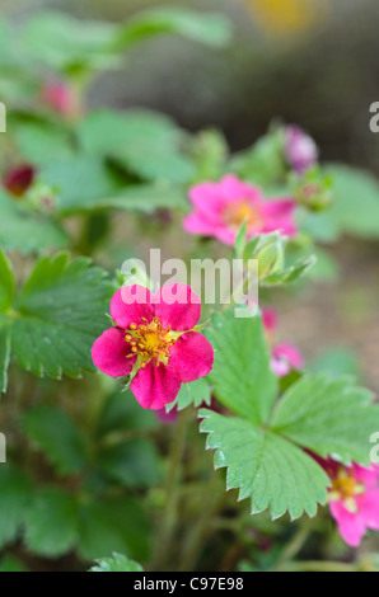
Estimate the yellow flower center at (150, 342)'s real width, not how big it looks in the image. [mm]
Answer:
13 millimetres
How broad is the flower petal at (191, 357)? [mm]
Answer:
13 millimetres
Planning a pinch grasp on the pink flower at (154, 342): how wide is it? [mm]
Answer:
30 millimetres
Teleop here, how wide is the serrated leaf at (60, 316) so I can set the jaws?
A) 35 millimetres B) 12 millimetres C) 21 millimetres
Answer:
A
